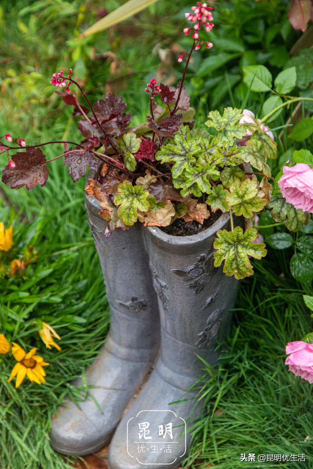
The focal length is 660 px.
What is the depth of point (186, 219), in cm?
84.4
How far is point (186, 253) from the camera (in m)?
0.823
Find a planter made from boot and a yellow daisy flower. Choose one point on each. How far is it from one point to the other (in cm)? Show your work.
Planter made from boot: pixel (118, 344), depth: about 104.9 cm
Yellow daisy flower: pixel (27, 366), depth: about 99.3 cm
Gap across the image: about 13.7 cm
Depth gap = 104.9 - 99.3 = 5.6 cm
Distance = sqrt(gap across the image^2 + depth gap^2) = sqrt(13.7^2 + 5.6^2) = 14.8 cm
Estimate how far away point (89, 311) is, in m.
1.111
